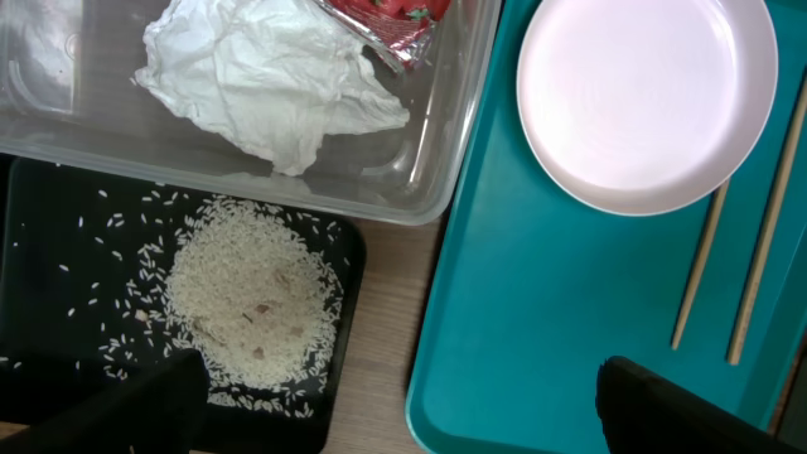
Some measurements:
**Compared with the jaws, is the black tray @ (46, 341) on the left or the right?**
left

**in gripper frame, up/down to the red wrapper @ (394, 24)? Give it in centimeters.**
7 up

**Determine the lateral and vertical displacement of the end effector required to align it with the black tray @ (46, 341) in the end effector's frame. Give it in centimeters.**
27 left and 14 down

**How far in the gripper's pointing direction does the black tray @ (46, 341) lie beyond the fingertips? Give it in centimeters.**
17

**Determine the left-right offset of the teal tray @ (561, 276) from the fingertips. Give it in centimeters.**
12 right

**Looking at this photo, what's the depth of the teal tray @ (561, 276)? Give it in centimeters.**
32

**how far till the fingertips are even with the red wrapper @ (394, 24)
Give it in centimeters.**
22

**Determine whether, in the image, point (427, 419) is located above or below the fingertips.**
below

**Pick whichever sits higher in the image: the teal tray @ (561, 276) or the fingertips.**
the teal tray @ (561, 276)

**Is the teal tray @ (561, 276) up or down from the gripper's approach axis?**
down

